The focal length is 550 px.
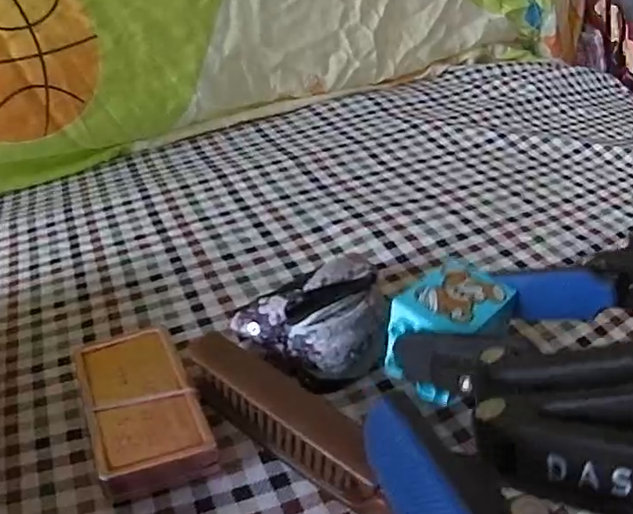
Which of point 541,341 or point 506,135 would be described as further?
point 506,135

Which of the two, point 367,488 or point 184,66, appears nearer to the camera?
point 367,488

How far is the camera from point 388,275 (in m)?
0.279

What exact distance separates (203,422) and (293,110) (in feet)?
1.164

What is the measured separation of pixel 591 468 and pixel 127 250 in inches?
11.07

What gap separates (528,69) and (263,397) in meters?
0.496

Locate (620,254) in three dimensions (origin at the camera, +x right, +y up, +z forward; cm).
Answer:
(10.3, 0.0, 16.0)

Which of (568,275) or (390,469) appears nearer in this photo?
(390,469)

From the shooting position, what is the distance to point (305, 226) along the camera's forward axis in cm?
32.3

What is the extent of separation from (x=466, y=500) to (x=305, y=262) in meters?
0.218

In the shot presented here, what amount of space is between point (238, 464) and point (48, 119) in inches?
11.61

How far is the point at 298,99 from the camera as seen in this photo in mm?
476

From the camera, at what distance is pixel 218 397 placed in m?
0.200

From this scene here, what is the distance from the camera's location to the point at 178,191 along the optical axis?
0.366 meters

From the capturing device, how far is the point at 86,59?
348mm

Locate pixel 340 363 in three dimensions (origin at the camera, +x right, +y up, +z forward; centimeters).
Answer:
(1.0, -4.0, 20.6)

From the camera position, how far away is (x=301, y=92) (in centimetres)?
47.4

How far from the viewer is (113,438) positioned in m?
0.173

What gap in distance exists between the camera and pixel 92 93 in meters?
0.362

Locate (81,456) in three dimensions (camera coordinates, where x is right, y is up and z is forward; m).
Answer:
(-0.086, -0.078, 0.184)

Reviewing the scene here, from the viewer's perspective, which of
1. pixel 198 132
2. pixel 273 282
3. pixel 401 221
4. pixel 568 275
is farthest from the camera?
pixel 198 132

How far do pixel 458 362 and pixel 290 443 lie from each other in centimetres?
6.2

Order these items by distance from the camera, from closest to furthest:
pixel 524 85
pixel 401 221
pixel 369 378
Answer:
pixel 369 378, pixel 401 221, pixel 524 85
